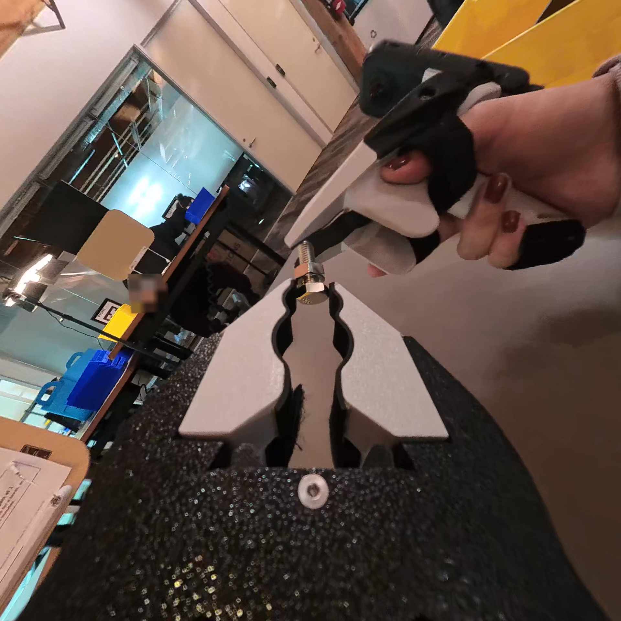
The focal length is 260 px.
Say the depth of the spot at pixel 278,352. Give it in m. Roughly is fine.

0.1 m.

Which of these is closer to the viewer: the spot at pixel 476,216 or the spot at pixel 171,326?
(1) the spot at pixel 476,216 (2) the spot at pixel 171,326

1

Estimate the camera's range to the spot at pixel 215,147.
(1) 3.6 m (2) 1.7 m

1

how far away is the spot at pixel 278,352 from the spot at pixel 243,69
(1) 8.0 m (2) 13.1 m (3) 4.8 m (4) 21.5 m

3

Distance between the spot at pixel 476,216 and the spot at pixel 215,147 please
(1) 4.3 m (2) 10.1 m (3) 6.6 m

1

